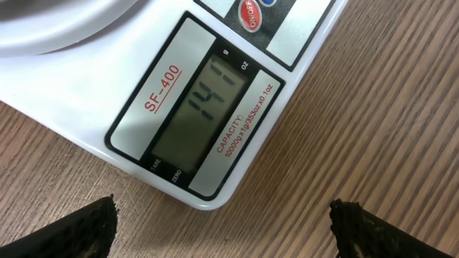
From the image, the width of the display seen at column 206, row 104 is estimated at 2.1 cm.
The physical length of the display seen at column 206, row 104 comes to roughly 5.1 cm.
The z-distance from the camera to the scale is 10.1 cm.
